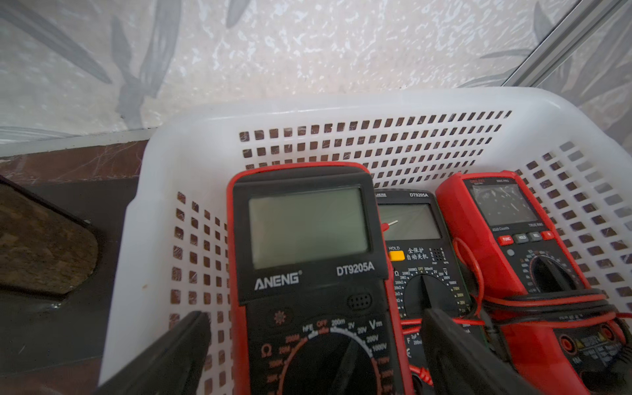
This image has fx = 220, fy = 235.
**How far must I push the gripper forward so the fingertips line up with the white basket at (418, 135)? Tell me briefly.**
14 cm ahead.

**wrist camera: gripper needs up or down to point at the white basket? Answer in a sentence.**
Camera frame says up.

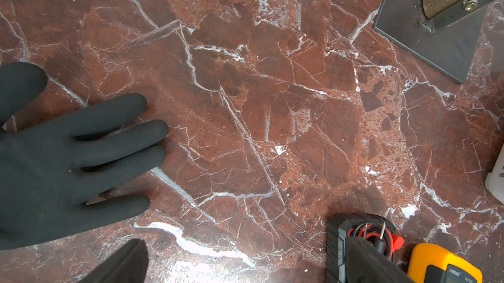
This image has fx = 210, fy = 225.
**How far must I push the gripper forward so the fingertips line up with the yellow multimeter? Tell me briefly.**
6 cm ahead.

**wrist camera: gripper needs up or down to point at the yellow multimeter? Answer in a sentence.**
Camera frame says down.

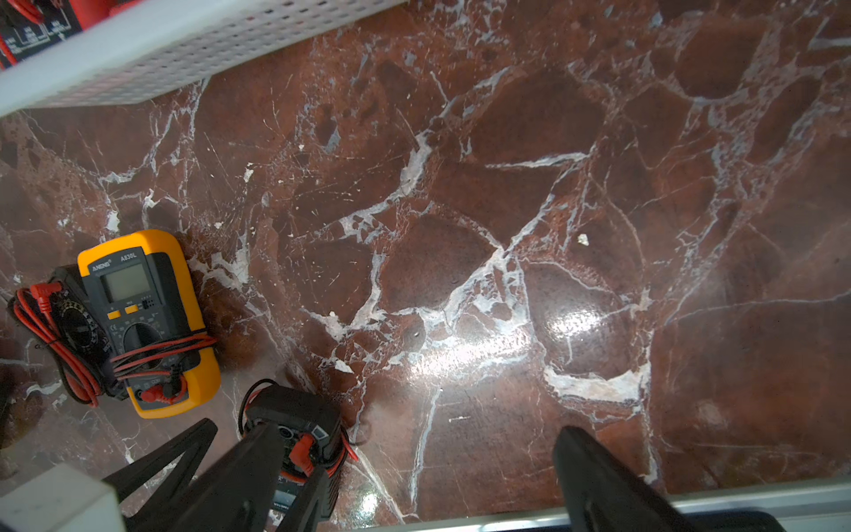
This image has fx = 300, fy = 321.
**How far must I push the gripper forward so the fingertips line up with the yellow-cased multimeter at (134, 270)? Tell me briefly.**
15 cm ahead.

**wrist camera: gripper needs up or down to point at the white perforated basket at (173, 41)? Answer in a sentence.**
Camera frame says up.

